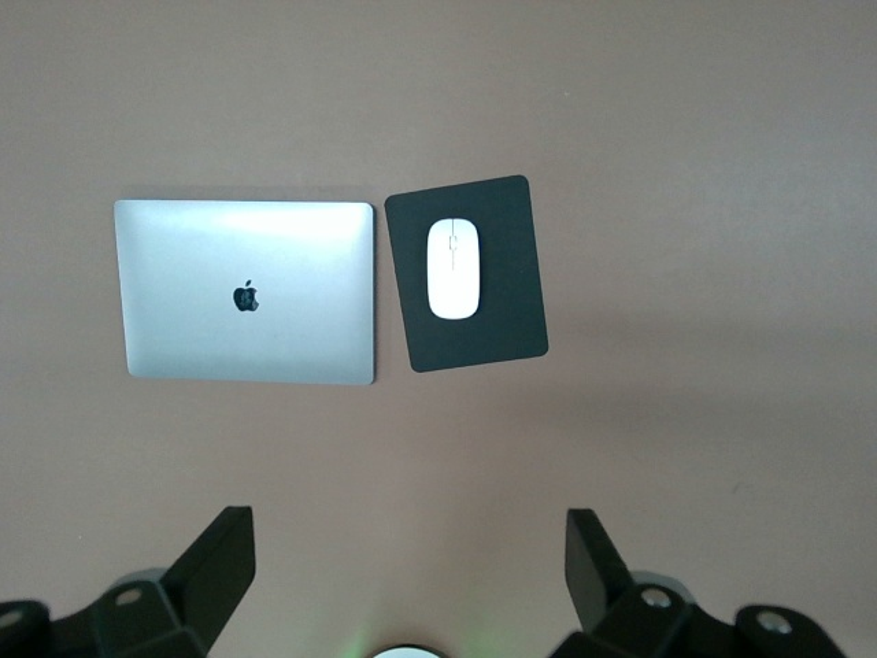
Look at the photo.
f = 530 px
**Question:** Give me the longest visible dimension of the mouse near (452, 243). I need it in inches. Digits only.
**Answer:** 4.4

**Question:** 1 inch of clearance, enough for the mouse near (452, 243)? Yes or no?
**Answer:** No.

**Question:** Estimate the camera's range to the mouse near (452, 243). I need it in inches. Digits only.
**Answer:** 23.3

**Question:** How far does the laptop near (244, 291) extend at its longest? I need it in inches. Digits only.
**Answer:** 12.0

**Question:** Find the depth of the laptop near (244, 291). I need it in inches. Digits only.
**Answer:** 24.5

**Question:** Before I do anything, I need to know how wide the laptop near (244, 291) is. I need it in inches. Digits only.
**Answer:** 8.3

